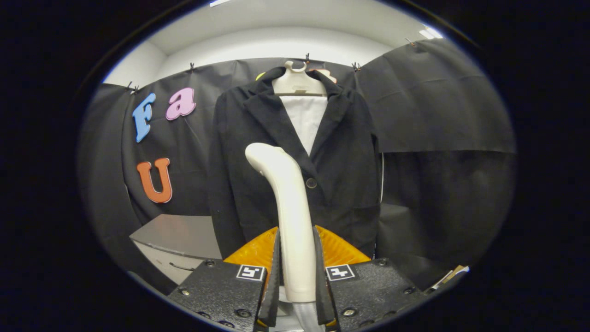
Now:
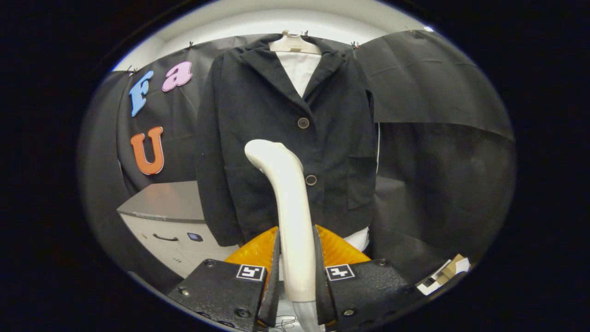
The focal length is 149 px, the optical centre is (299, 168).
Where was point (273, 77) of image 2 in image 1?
[279, 134]
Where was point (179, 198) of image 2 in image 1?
[192, 231]
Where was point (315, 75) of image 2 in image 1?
[321, 129]
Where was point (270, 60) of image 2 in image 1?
[276, 110]
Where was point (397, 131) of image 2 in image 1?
[400, 160]
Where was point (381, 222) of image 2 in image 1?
[386, 244]
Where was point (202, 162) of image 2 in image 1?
[219, 219]
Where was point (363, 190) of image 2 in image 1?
[366, 232]
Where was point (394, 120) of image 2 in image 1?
[398, 149]
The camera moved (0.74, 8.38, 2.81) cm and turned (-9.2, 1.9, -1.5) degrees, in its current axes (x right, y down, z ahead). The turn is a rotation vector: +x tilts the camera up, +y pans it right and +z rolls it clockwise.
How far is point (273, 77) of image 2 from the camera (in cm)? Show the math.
Same point in image 1: (279, 134)
Lens distortion: too large to triangulate
Depth by eye ~ 23.0 cm
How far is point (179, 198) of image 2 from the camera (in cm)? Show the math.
Same point in image 1: (192, 231)
Lens distortion: too large to triangulate
Depth by eye ~ 35.2 cm
